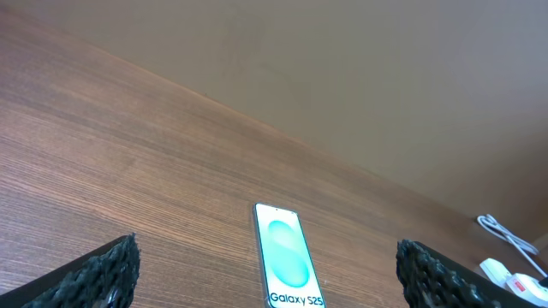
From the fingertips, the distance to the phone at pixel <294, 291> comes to 23.0 cm.
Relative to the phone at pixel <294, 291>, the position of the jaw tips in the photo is higher.
